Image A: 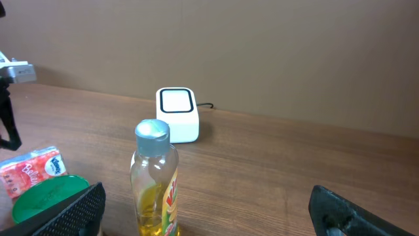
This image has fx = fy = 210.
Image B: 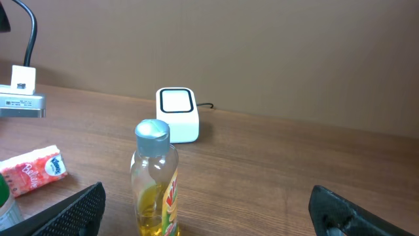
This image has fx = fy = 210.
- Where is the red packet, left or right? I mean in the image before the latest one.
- left
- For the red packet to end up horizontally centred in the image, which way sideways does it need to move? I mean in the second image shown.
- right
